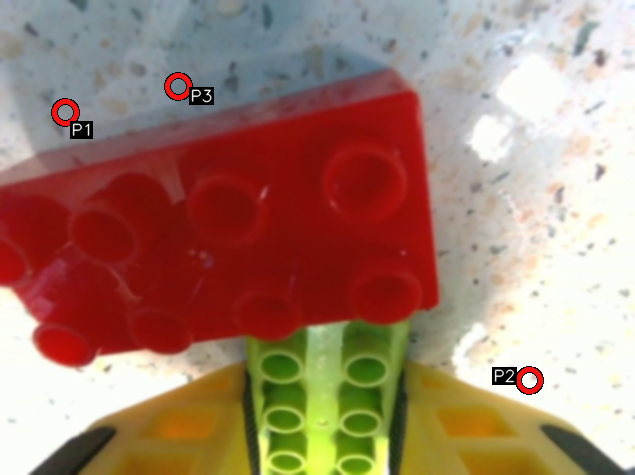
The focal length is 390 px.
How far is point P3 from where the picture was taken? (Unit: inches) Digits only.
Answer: 2.4
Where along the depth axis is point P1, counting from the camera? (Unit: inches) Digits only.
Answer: 2.5
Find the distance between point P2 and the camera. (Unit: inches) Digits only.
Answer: 3.6
